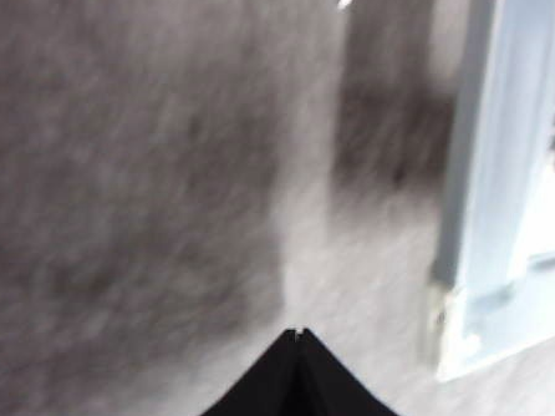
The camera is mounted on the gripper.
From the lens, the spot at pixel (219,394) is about 5.3 in away.
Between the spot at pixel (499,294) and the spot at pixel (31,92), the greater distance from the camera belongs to the spot at pixel (499,294).
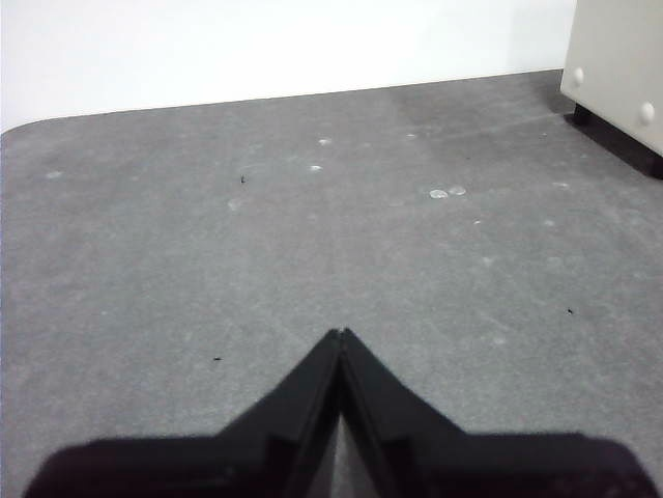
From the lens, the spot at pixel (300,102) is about 26.7 in away.
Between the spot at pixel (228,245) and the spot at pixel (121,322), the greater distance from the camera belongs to the spot at pixel (228,245).
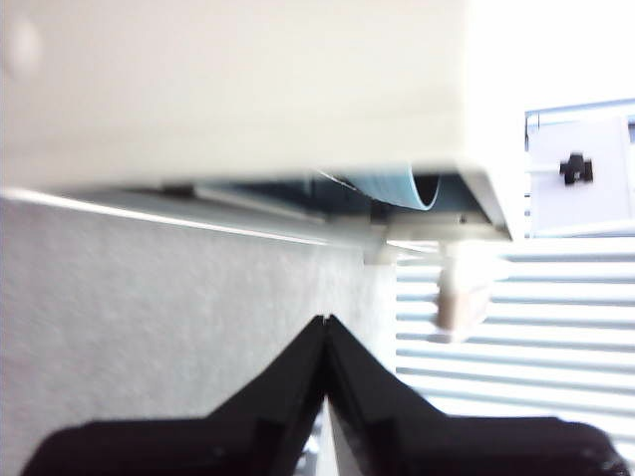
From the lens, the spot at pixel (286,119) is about 4.4 in away.
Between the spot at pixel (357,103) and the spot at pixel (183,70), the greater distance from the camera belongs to the spot at pixel (183,70).
